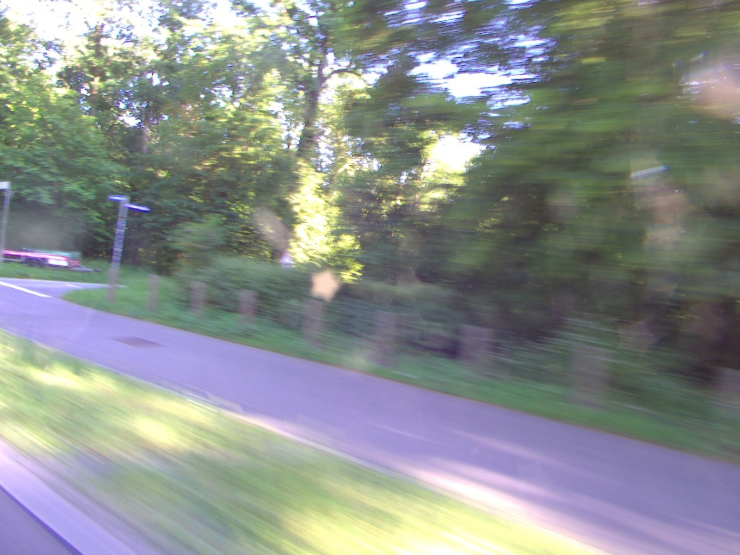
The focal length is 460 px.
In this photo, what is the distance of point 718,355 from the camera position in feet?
33.2

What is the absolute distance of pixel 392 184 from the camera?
9.23 m

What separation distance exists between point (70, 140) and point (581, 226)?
25.5 meters

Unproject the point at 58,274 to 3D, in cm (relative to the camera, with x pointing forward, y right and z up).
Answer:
(1930, -1300, 13)

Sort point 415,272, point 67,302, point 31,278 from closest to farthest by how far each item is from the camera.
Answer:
point 67,302, point 31,278, point 415,272

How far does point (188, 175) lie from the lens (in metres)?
25.3

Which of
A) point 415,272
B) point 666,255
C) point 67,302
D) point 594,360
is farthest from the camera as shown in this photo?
point 415,272

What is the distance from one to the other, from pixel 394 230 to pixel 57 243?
17144 millimetres

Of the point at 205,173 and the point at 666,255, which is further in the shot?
the point at 205,173

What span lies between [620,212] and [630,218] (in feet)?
0.45

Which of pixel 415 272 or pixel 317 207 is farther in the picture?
pixel 317 207

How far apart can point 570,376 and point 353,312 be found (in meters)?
4.53

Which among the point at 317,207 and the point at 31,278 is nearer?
the point at 31,278

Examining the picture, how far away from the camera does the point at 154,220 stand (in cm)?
2628

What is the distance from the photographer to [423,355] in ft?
27.0

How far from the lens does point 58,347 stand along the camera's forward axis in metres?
7.01

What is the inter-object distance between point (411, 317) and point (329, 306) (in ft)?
6.73

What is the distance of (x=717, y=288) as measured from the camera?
582 cm

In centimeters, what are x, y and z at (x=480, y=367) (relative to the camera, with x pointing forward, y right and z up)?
(824, 201, -159)

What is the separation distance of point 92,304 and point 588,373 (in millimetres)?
11791

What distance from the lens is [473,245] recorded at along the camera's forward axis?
6846 millimetres

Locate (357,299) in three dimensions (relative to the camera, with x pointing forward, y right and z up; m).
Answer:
(11.31, -0.30, -0.53)

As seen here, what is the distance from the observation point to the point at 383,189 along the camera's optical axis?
10.5m
